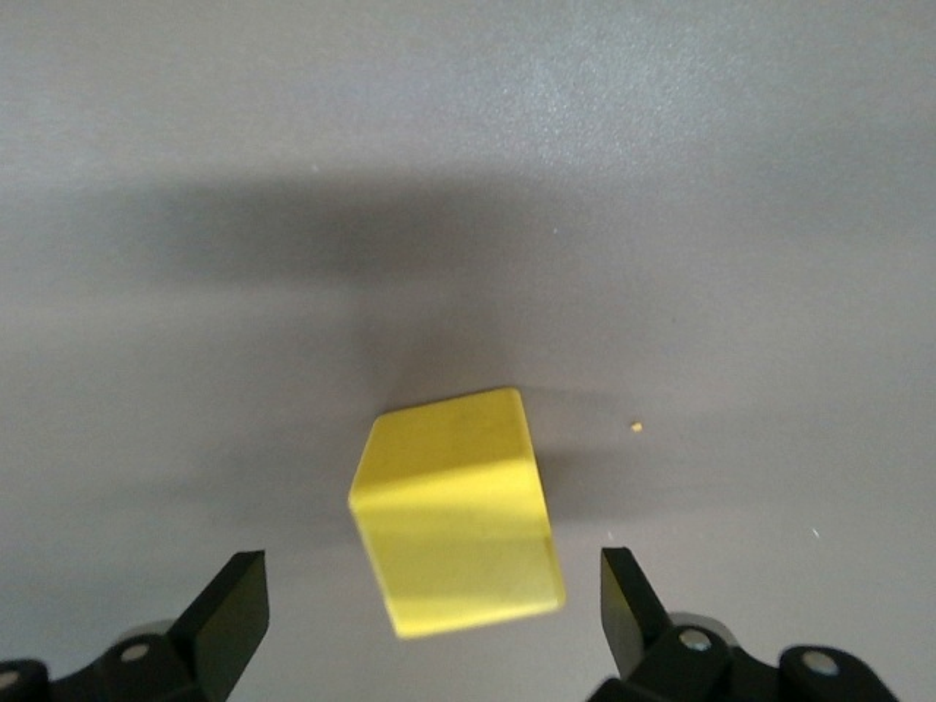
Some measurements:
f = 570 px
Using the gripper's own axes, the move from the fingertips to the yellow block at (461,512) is 1 centimeter right, 2 centimeters up and 1 centimeter back.
